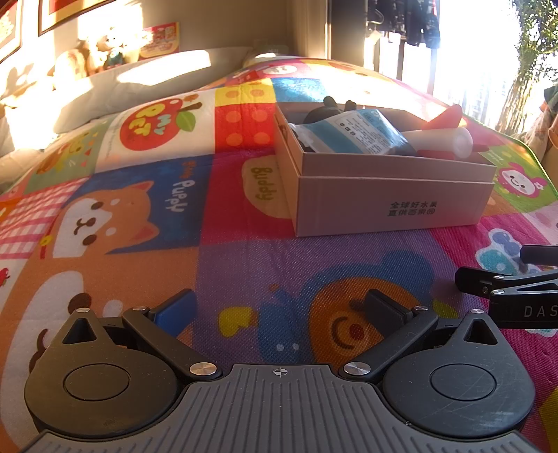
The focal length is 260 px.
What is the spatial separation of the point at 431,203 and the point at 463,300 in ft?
0.281

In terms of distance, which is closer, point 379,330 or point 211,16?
point 379,330

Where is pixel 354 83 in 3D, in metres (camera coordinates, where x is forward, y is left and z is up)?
(0.457, -0.153, 0.300)

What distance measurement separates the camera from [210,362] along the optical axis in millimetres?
64

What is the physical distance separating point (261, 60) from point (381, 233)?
92.5 centimetres

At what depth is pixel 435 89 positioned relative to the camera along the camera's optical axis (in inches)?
90.28

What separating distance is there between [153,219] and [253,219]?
96mm

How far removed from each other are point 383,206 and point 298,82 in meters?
0.348

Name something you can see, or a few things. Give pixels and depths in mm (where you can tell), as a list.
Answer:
- black toy (330, 110)
- box (394, 195): 186 mm
- blue pouch (359, 131): 208 mm

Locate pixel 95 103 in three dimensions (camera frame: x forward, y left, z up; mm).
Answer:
(1050, 1028, 702)

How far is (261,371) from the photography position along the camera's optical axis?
0.060m

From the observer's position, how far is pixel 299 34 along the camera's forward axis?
1010mm

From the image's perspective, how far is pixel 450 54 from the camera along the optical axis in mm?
1923

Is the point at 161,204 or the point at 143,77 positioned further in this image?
the point at 143,77

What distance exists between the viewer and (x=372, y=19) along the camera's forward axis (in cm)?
125.4

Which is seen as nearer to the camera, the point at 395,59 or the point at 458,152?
the point at 458,152

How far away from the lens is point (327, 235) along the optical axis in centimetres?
20.4

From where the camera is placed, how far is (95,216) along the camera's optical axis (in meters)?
0.229
